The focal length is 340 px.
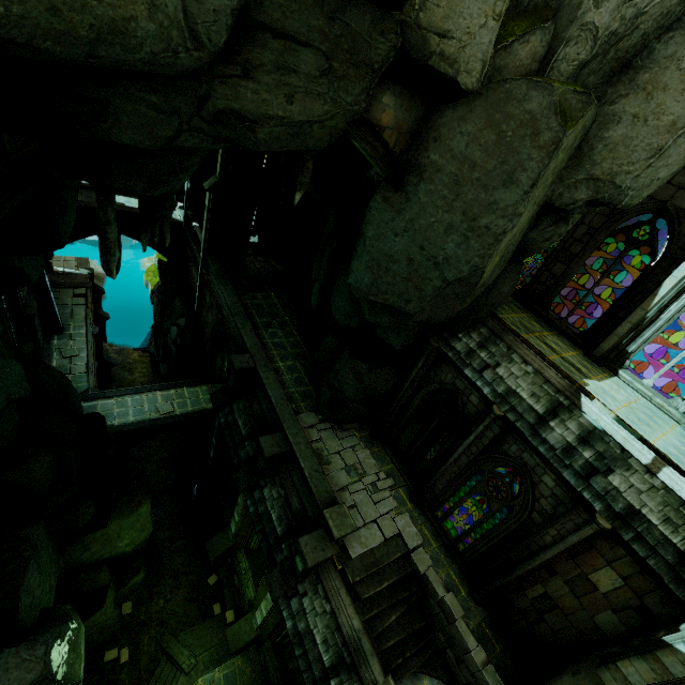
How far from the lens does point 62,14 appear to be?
2922mm

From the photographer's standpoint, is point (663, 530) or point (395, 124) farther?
point (663, 530)

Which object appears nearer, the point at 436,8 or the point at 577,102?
the point at 436,8

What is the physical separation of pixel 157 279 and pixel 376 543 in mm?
34661

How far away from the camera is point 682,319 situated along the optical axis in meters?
21.7

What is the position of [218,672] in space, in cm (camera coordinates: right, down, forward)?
(-540, 1442, 1495)

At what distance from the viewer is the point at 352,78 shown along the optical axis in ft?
20.5

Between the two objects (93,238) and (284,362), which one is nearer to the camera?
(284,362)

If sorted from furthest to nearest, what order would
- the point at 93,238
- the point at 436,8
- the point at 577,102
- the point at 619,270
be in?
the point at 93,238
the point at 619,270
the point at 577,102
the point at 436,8

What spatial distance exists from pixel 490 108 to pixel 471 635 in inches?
578

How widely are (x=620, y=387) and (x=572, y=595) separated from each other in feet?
20.3

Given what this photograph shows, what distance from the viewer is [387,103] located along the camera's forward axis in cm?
716

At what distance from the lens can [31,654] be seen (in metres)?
9.05

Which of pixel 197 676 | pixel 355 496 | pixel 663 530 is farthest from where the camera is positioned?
pixel 197 676

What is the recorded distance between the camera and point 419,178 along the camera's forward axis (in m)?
8.30

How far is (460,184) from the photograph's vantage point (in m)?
7.96

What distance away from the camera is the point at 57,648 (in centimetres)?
968

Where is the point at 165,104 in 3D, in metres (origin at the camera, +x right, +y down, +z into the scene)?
(-2.61, -3.51, 5.05)

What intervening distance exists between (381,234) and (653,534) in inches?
393

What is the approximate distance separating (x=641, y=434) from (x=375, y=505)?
344 inches

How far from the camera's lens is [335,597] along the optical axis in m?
11.0

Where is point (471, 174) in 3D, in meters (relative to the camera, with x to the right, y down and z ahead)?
(2.94, -3.82, 7.80)

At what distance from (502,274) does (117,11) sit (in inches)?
421
